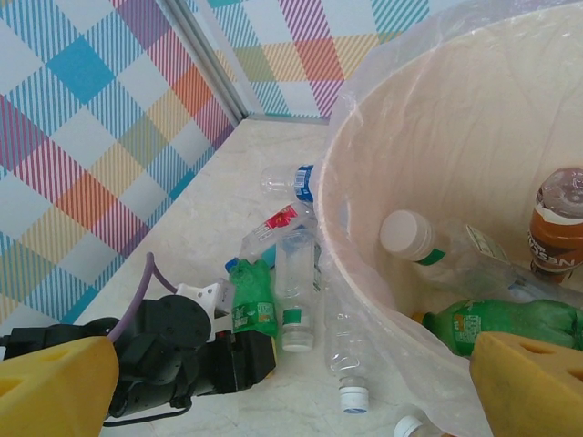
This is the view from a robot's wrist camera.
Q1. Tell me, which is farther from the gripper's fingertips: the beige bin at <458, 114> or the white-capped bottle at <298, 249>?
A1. white-capped bottle

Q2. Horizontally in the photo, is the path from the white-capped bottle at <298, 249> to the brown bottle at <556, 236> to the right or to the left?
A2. right

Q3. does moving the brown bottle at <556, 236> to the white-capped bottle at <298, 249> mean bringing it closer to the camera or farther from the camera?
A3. farther

